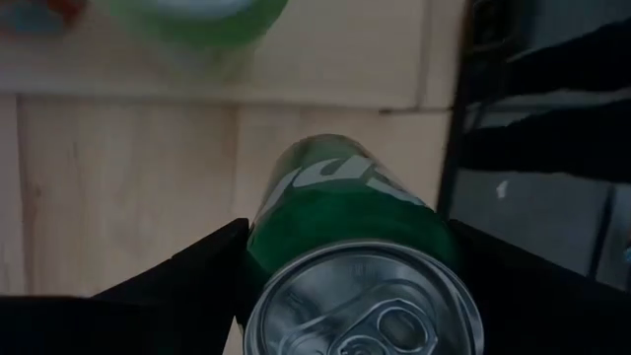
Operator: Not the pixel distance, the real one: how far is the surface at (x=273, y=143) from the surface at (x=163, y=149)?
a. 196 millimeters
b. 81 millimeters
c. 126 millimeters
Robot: b. 81 millimeters
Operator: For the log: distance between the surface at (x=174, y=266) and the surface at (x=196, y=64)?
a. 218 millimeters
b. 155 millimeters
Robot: b. 155 millimeters
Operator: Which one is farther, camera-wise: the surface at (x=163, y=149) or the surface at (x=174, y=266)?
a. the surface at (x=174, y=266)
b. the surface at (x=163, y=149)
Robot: b. the surface at (x=163, y=149)
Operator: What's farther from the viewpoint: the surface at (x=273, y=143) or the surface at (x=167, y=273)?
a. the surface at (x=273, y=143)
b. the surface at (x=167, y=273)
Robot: a. the surface at (x=273, y=143)
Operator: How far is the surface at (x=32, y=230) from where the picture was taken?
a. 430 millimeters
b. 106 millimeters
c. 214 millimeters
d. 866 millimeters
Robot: c. 214 millimeters
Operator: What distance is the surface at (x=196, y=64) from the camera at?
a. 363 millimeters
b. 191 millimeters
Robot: b. 191 millimeters
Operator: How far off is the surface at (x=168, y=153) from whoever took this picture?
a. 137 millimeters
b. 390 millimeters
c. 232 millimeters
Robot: c. 232 millimeters
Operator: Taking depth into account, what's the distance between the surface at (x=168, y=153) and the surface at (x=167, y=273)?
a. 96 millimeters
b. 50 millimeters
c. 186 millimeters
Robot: c. 186 millimeters
